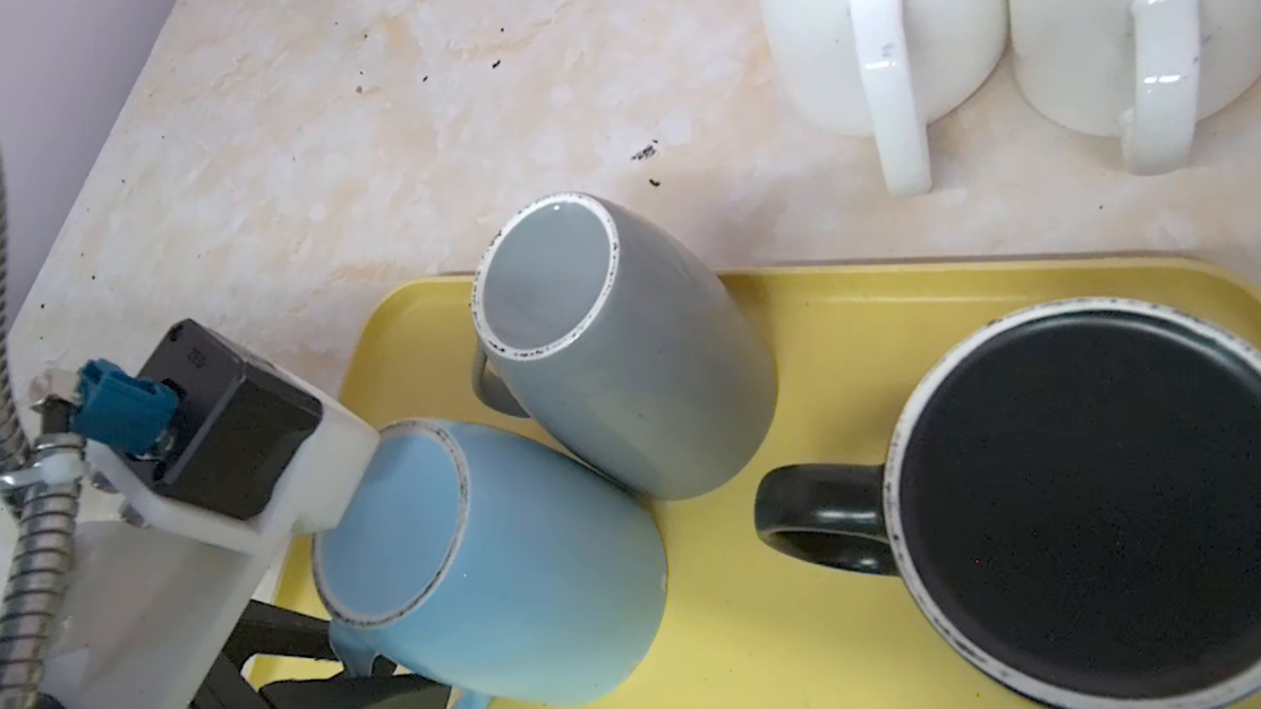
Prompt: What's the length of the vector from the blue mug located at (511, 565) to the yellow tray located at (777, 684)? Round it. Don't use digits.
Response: Ten centimetres

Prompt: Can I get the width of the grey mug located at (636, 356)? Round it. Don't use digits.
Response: Seven centimetres

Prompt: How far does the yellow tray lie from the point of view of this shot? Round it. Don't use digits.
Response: Twenty-six centimetres

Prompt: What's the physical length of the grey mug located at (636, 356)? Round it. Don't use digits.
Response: Twelve centimetres

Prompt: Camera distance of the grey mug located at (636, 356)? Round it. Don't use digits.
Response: Twenty-three centimetres

